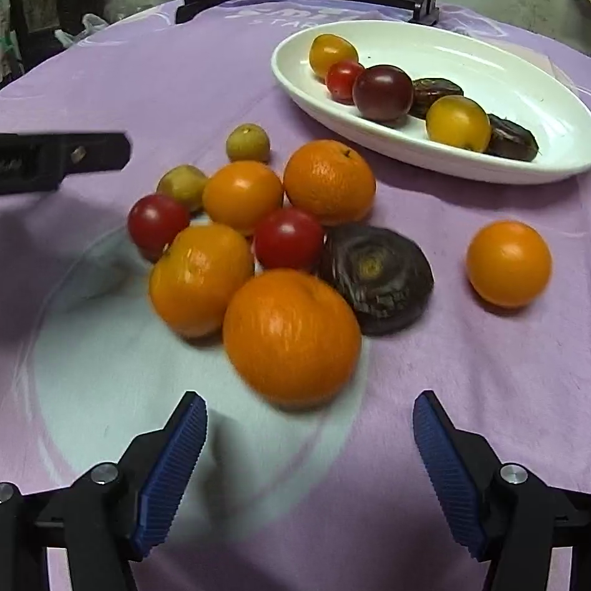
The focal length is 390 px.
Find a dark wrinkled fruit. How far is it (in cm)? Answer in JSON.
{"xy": [383, 275], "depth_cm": 14.3}
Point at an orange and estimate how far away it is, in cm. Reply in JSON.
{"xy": [289, 331], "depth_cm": 11.1}
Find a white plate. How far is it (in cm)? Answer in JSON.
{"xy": [504, 83], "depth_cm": 28.4}
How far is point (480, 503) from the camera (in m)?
0.068
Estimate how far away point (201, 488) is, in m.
0.117
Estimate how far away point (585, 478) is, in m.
0.111
